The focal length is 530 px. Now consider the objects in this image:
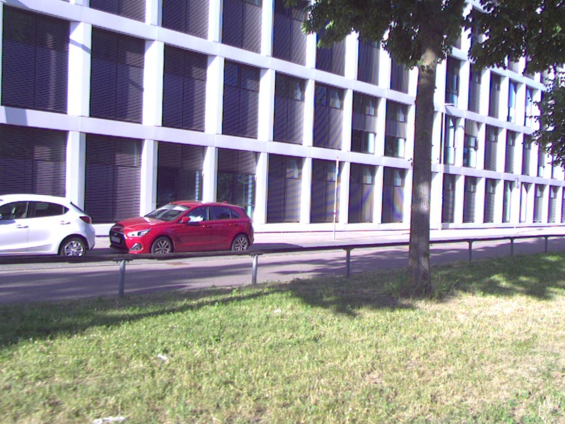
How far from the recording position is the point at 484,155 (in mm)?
34918

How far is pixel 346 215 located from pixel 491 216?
15.2m

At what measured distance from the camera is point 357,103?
26.5 metres

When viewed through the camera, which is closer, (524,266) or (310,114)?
(524,266)

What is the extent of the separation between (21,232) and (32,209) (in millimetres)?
566

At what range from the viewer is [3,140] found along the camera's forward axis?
15.4 meters

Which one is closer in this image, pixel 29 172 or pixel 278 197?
pixel 29 172

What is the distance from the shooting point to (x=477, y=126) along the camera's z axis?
113 ft

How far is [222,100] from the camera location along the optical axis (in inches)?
807

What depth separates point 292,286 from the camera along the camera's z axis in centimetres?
927

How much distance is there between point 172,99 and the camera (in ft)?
63.3

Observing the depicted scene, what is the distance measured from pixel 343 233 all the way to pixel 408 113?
8.77 meters

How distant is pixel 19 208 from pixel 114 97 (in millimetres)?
6420

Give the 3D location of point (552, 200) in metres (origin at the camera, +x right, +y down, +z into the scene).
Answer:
(21.02, -0.85, 42.47)

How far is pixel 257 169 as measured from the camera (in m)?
22.2

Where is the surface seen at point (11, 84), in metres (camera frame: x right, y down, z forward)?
(-8.17, -3.70, 15.49)

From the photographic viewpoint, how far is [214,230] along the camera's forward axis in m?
14.7

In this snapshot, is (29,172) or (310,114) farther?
(310,114)

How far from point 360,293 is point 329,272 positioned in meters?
3.62

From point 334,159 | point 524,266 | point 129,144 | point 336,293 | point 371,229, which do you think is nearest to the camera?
point 336,293

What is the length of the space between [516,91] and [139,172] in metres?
30.7

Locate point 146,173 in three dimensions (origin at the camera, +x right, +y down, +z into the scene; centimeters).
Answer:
(-482, -129, 1842)

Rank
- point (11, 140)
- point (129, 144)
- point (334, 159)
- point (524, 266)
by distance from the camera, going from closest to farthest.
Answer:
point (524, 266), point (11, 140), point (129, 144), point (334, 159)
